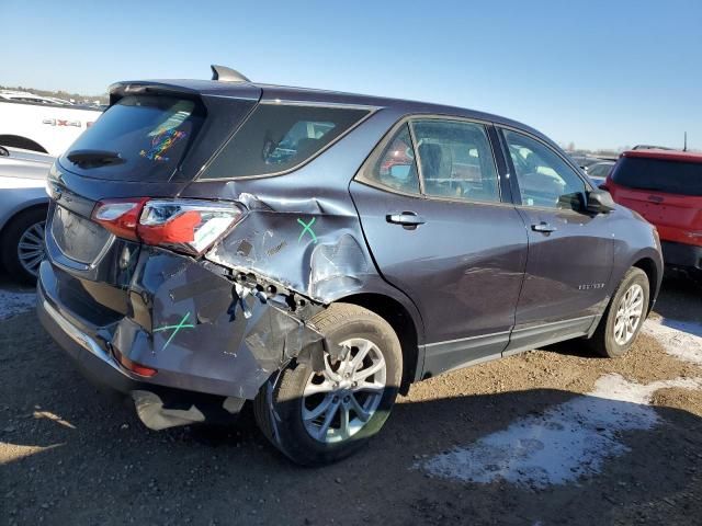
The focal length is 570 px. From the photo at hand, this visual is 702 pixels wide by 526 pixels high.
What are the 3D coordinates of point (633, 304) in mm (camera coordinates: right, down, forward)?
(2470, 360, 5000)

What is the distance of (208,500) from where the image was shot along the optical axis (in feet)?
8.72

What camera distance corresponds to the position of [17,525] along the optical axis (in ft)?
7.81

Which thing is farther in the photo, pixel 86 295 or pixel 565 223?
pixel 565 223

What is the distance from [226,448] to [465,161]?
2159 mm

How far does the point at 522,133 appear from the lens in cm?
391

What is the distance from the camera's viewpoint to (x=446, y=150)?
3.41 meters

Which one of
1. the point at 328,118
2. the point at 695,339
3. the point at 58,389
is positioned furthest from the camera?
the point at 695,339

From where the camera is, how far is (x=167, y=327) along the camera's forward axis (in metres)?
2.37

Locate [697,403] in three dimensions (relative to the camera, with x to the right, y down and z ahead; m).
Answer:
(2.54, 1.04, 4.20)

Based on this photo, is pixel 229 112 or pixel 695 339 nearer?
pixel 229 112

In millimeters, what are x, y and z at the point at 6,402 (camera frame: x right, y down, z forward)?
(-1975, 801, 3273)

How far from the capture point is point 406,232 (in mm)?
2982

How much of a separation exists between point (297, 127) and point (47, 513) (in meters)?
2.05

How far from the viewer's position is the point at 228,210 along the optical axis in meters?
2.47

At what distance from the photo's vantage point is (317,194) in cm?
271

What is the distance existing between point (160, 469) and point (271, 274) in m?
1.18

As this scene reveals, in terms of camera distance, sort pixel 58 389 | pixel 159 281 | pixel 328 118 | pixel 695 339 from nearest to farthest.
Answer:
1. pixel 159 281
2. pixel 328 118
3. pixel 58 389
4. pixel 695 339

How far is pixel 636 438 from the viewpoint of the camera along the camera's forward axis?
3.62 m

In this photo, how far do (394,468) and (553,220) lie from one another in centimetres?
197

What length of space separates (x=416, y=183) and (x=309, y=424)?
4.60 ft

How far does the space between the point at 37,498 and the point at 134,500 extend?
0.42 metres

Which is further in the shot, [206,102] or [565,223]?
[565,223]
